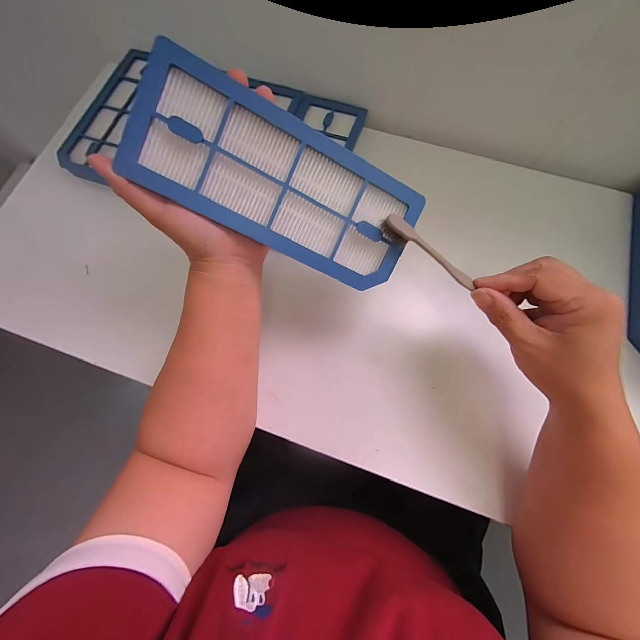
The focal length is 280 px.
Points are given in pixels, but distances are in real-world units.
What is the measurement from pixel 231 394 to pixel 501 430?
253 millimetres

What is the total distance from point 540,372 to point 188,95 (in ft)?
1.00

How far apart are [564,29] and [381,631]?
0.50 meters

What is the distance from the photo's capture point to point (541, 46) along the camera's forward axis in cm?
27.8

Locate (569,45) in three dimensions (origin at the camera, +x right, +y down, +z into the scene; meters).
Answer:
(0.234, -0.258, 0.265)

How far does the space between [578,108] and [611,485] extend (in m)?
0.35

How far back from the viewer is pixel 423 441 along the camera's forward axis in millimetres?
283

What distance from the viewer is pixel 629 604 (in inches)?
7.11

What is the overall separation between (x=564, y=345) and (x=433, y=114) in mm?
330

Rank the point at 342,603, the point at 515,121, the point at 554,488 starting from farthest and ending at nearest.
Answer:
the point at 515,121
the point at 554,488
the point at 342,603

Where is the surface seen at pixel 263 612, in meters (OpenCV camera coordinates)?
(-0.033, 0.167, 0.162)

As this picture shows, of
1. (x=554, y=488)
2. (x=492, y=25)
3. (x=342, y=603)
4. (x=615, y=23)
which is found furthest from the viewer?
(x=492, y=25)

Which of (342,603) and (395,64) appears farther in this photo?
(395,64)

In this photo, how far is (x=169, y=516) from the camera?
18.8 cm

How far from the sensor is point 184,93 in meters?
0.19

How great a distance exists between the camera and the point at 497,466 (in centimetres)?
26.7

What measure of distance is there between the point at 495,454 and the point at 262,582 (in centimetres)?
22.5

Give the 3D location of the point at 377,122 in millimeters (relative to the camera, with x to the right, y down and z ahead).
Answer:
(79, -269, 384)

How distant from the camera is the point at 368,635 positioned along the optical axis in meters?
0.17

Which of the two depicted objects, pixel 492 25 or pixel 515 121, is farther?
pixel 515 121

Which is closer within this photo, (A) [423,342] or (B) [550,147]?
(A) [423,342]

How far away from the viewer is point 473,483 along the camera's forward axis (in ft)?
0.87

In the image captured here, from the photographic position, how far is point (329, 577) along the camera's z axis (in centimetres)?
19.4
